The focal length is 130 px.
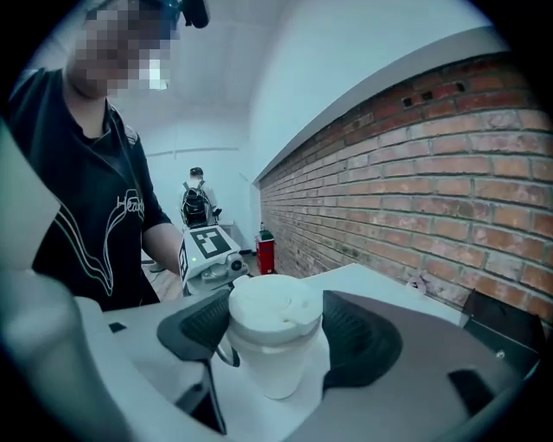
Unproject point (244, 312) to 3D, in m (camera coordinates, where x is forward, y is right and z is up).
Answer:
(0.081, -0.023, -0.065)

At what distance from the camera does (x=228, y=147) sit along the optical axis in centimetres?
209.1

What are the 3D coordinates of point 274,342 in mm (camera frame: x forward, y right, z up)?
(68, -1, -79)

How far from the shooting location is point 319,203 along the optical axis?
768 millimetres

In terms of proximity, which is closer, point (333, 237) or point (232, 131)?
point (333, 237)

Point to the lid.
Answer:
[274, 304]

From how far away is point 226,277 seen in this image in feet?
0.59

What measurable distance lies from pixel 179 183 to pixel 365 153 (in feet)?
8.37

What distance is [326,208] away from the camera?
27.90 inches

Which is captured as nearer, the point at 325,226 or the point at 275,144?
the point at 325,226

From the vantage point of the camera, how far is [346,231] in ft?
1.89

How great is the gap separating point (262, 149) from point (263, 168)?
0.732ft

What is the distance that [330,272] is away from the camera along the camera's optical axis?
47.9 centimetres

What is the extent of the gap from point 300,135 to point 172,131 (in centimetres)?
258.4

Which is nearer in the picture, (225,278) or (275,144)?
(225,278)

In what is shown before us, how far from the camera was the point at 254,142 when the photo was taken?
5.627 feet

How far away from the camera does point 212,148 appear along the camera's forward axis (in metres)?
2.00

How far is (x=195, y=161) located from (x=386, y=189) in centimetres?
257.7
